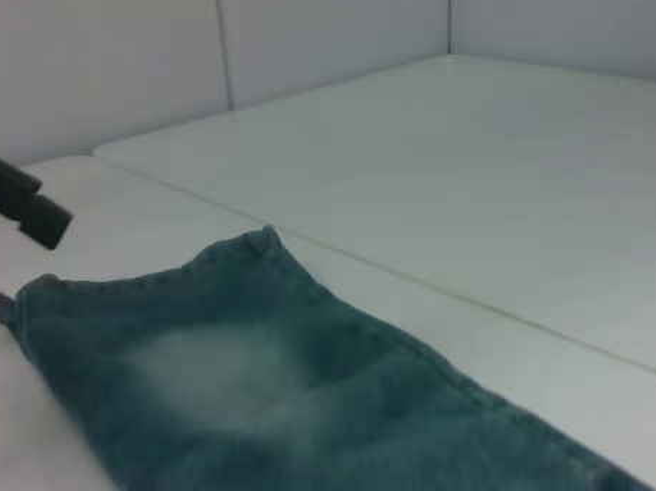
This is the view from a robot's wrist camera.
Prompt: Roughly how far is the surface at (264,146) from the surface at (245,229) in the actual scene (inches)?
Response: Approx. 9.5 in.

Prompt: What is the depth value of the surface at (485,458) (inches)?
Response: Approx. 15.7 in.

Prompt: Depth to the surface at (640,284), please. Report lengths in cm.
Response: Approx. 57.9 cm.

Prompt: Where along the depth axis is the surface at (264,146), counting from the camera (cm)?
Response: Approx. 95.0 cm.

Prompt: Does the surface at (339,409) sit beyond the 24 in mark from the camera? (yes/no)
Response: No.

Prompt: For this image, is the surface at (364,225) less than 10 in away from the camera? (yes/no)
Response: No.

